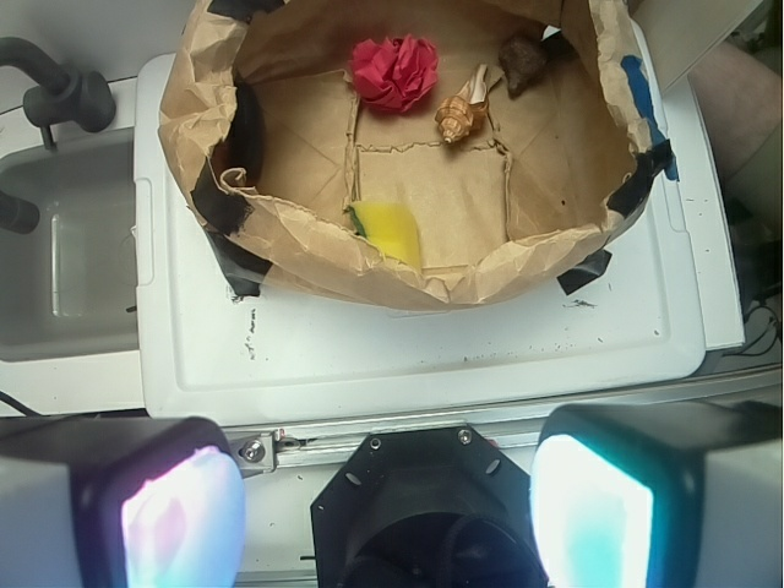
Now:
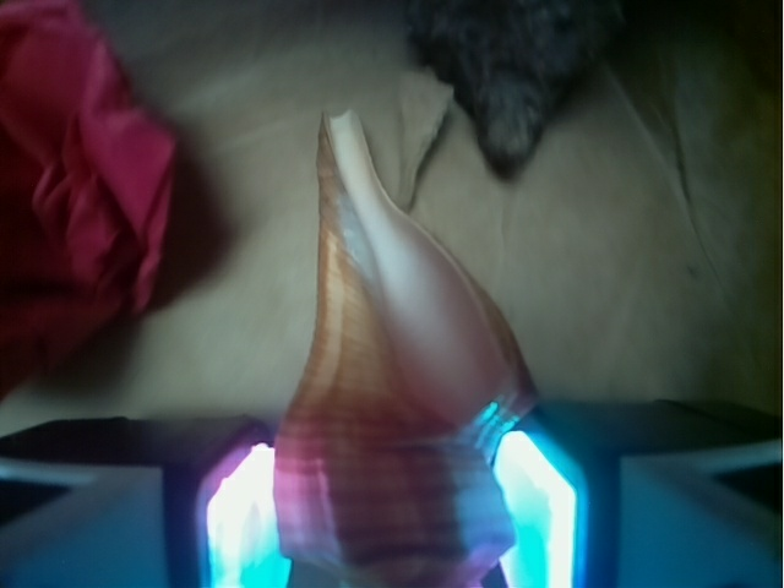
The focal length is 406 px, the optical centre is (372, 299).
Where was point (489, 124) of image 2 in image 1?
[510, 81]
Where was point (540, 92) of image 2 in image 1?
[521, 76]
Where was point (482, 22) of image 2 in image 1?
[513, 58]
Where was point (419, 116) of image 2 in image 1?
[494, 76]
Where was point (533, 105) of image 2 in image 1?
[519, 79]
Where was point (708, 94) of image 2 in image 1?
[571, 89]
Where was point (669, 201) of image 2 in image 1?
[554, 116]
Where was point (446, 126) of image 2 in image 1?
[501, 81]
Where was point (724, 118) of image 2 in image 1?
[574, 96]
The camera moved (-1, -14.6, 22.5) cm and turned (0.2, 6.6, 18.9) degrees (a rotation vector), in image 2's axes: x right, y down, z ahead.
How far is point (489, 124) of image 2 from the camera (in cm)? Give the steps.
Same point in image 1: (510, 81)
Lens distortion: small
Without the rotation = (510, 81) rotated by (-0.2, -6.6, -18.9) degrees = (385, 63)
Disparity in x = 385 - 489 = -104 px
Pixels from centre = 385 - 372 = 13 px
Depth = (focal length · move right - pixels from centre · move ahead) / disparity = (406 · (-1) - 13 · 22.5) / (-104) = (-406 - 292.5) / (-104) = -698.5 / (-104) = 6.7 cm
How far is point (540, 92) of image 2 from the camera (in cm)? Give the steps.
Same point in image 1: (521, 76)
Lens distortion: too large to triangulate
Depth by eye ≈ 6.1 cm
